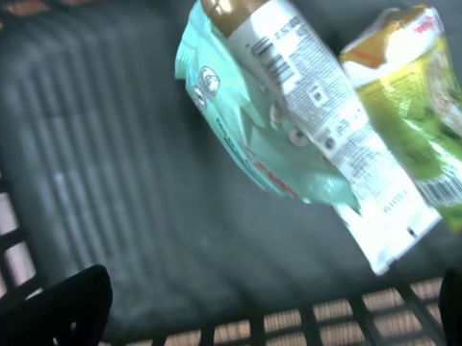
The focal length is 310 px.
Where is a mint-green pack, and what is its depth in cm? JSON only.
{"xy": [275, 155], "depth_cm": 16.5}
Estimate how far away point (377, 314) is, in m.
0.20
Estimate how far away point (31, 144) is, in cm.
21.9
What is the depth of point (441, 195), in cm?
18.3
